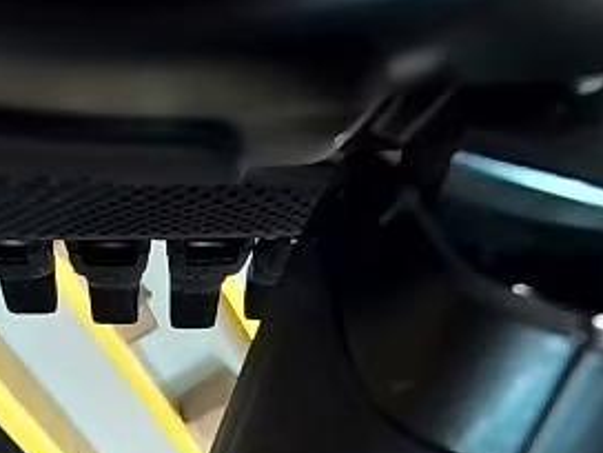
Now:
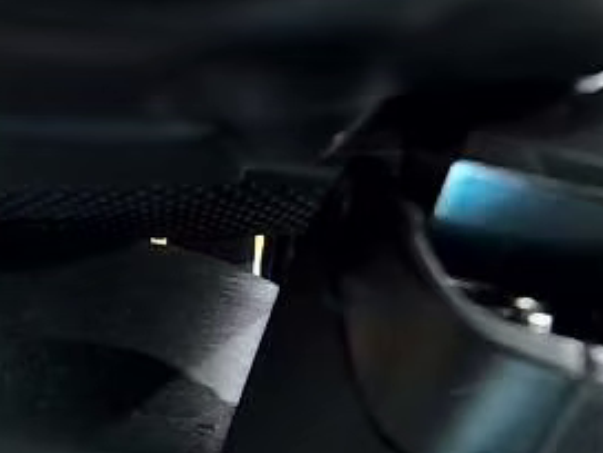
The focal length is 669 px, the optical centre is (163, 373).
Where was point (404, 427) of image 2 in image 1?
on the gripper
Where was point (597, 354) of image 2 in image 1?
on the gripper
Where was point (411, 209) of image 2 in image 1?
on the gripper
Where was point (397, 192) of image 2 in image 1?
on the gripper
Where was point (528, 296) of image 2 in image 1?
on the gripper
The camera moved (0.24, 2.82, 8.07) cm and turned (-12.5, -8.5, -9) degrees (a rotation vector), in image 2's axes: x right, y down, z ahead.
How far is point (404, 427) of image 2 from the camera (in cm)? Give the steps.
Same point in image 1: it moves with the camera, so can't triangulate
Depth by eye ≈ 5.3 cm
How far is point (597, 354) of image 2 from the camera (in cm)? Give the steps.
Same point in image 1: it moves with the camera, so can't triangulate
Depth by eye ≈ 4.8 cm
